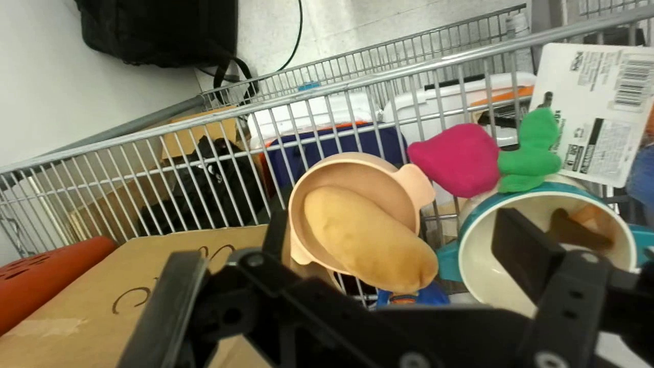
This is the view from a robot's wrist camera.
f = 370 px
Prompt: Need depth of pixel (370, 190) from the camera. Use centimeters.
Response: ~35.2 cm.

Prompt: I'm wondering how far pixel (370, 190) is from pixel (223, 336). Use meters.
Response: ~0.251 m.

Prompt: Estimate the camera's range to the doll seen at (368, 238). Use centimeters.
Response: ~31.0 cm.

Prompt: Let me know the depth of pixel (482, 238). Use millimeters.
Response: ~350 mm.

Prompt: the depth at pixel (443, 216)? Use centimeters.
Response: ~36.9 cm.

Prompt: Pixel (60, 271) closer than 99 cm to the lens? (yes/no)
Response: Yes.

